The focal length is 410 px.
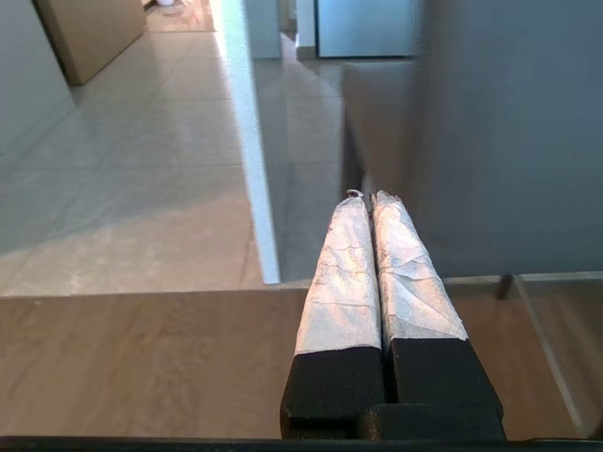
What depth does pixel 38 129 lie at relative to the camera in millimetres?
1663

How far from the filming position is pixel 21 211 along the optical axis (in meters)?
1.334

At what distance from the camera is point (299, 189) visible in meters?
1.356

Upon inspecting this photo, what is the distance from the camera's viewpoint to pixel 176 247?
3.893 ft

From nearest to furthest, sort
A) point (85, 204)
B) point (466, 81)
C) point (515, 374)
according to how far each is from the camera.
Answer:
point (466, 81)
point (515, 374)
point (85, 204)

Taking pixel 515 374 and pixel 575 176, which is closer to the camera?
pixel 575 176

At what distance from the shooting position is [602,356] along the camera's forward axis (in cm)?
82.0

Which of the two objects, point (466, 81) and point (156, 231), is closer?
point (466, 81)

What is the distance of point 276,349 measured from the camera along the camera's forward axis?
90.3 cm

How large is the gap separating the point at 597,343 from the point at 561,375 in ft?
0.432

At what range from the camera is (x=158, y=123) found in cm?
178.9

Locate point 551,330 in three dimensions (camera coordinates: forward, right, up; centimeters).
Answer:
(87.7, 57.1, -23.9)

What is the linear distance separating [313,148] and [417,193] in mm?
1292

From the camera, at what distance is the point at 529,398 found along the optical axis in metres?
0.770

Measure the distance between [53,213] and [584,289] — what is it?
1535mm

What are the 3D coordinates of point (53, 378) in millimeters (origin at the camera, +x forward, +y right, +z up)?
(893, -524, -324)

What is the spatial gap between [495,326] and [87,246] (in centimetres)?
110.8

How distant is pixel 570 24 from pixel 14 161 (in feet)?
5.827

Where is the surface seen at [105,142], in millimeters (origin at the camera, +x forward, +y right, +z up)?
(1671, -772, 332)

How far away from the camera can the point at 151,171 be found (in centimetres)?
150.0

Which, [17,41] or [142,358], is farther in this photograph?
[17,41]

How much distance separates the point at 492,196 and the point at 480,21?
0.122m

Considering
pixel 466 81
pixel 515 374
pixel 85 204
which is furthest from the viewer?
pixel 85 204
